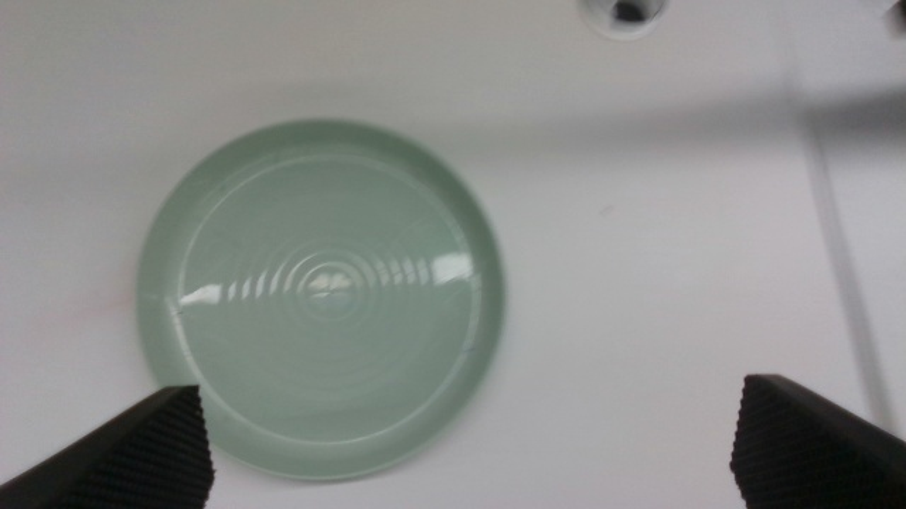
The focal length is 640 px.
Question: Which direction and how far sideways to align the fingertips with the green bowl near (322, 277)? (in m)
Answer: Around 0.075 m to the left.

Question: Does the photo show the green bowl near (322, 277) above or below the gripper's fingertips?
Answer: In the photo, the green bowl near (322, 277) is above the gripper's fingertips.

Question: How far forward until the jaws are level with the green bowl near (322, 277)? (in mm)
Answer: About 206 mm along the axis.

